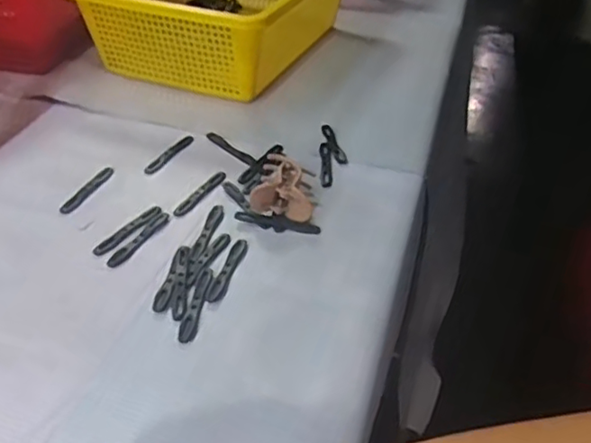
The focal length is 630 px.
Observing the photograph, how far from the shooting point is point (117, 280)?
0.456 metres

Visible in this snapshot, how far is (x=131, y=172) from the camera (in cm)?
56.4

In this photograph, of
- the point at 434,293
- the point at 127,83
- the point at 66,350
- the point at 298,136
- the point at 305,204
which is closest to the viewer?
the point at 66,350

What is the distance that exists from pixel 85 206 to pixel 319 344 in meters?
0.238

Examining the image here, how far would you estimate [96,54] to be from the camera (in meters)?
0.709

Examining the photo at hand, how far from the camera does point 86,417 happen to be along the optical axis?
36.6 cm

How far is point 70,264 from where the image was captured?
47.1 centimetres

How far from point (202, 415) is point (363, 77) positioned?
1.541ft

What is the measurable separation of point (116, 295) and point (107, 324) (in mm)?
27

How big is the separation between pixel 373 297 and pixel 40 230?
10.60 inches

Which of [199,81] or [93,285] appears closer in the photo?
[93,285]

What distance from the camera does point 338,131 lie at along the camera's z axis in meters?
0.632

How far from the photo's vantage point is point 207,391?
14.93 inches

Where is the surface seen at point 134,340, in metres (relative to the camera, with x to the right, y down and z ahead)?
(-0.105, 0.078, 0.413)

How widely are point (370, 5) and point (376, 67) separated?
0.172 m

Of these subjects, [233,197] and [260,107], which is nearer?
[233,197]

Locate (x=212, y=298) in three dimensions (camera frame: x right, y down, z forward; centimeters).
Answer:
(-5.9, 5.4, 44.6)

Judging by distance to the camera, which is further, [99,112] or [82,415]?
[99,112]

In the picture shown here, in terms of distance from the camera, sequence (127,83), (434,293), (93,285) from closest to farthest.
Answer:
(93,285)
(127,83)
(434,293)

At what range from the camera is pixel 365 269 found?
0.473 meters

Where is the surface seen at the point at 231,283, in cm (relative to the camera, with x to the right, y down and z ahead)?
(-4.6, 4.4, 45.7)

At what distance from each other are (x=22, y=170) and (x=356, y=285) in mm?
327

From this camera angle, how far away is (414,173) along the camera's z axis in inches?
22.49
